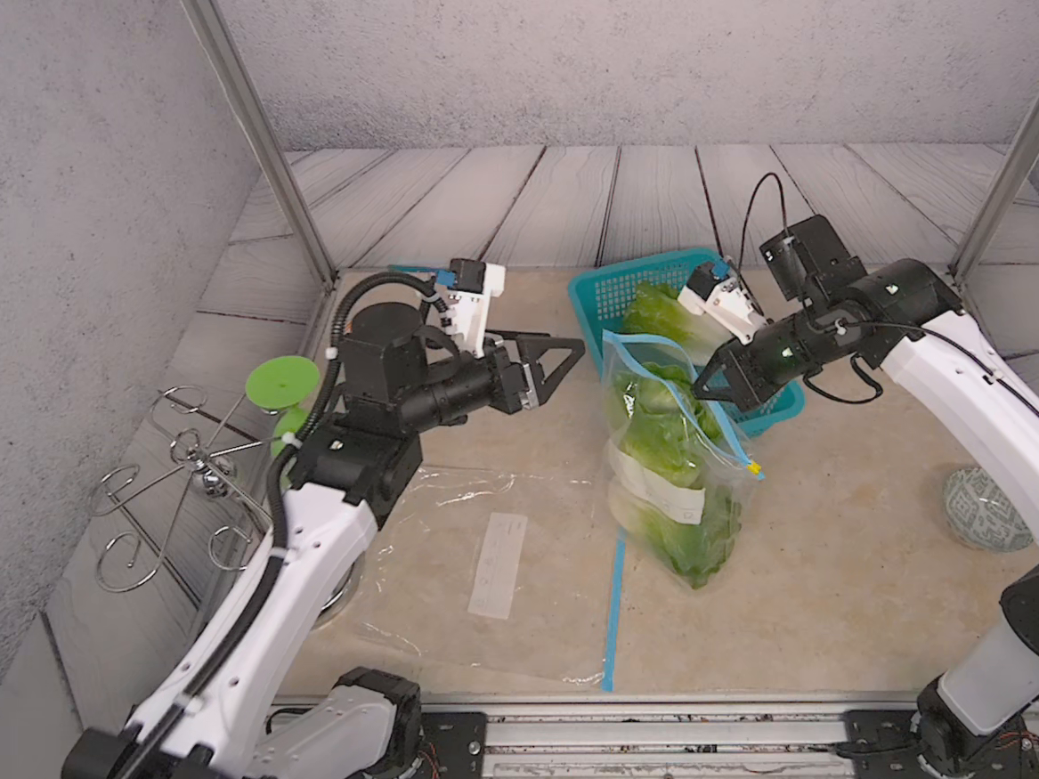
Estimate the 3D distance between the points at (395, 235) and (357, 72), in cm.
31.5
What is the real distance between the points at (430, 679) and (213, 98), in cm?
82.4
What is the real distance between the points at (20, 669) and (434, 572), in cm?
40.9
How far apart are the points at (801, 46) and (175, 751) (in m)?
1.005
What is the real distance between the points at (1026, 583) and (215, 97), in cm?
109.6
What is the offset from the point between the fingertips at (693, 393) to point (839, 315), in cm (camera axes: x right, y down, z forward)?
9.1, -8.3, -20.0
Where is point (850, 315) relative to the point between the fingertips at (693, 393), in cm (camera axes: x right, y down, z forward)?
9.6, -8.3, -21.1
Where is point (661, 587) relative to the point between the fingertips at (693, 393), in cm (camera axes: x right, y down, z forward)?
-2.4, 26.5, 13.4
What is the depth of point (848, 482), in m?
0.961
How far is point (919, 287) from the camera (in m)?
0.531
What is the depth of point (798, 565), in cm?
88.7
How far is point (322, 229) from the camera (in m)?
1.206
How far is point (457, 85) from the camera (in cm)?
100.2
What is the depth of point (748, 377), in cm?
63.9
